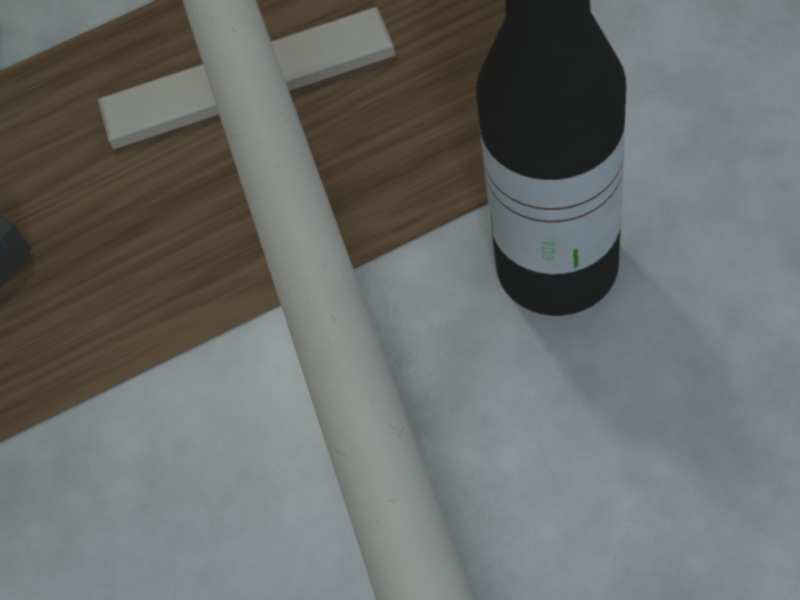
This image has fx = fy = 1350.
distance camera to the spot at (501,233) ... 60.4 centimeters.
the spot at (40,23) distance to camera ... 77.8 centimeters.
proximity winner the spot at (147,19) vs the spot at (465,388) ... The spot at (465,388).
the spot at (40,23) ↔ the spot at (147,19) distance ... 6.5 centimeters.
